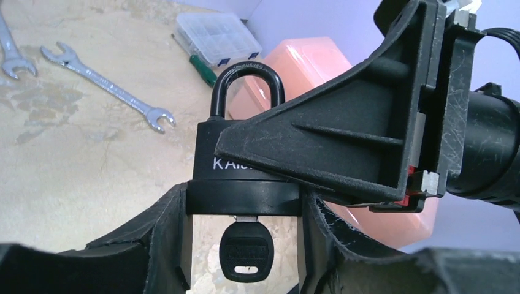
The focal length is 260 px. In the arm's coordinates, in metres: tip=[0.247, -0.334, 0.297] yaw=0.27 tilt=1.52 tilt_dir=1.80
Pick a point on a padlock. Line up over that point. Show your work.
Padlock: at (232, 190)
Spot straight below the gripper: (249, 192)
Offset right in the image ≈ -0.020 m
Offset up in the image ≈ -0.011 m
Image right, in the arm's axes = (cos(yaw), sin(yaw)) = (cos(0.27), sin(0.27)) = (0.964, 0.267)
Image up, in the arm's axes = (-sin(yaw), cos(yaw)) = (-0.267, 0.964)
Move = offset right × image right + offset up × image up = -0.020 × (0.964, 0.267) + (-0.011) × (-0.267, 0.964) = (-0.016, -0.016) m
New position = tip + move = (0.247, -0.334) + (-0.016, -0.016) = (0.231, -0.350) m
Length of the move = √((-0.016)² + (-0.016)²) = 0.023 m
Lined up to begin with (within 0.02 m)? 0.023 ≥ 0.02, so no
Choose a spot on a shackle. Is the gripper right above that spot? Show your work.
Shackle: at (244, 68)
Spot straight below the gripper: (249, 192)
Offset right in the image ≈ -0.025 m
Offset up in the image ≈ 0.061 m
Image right, in the arm's axes = (cos(yaw), sin(yaw)) = (cos(0.27), sin(0.27)) = (0.964, 0.267)
Image up, in the arm's axes = (-sin(yaw), cos(yaw)) = (-0.267, 0.964)
Move = offset right × image right + offset up × image up = -0.025 × (0.964, 0.267) + 0.061 × (-0.267, 0.964) = (-0.040, 0.052) m
New position = tip + move = (0.247, -0.334) + (-0.040, 0.052) = (0.207, -0.282) m
Length of the move = √((-0.040)² + 0.052²) = 0.066 m
Lined up (within 0.02 m)? 0.066 ≥ 0.02, so no
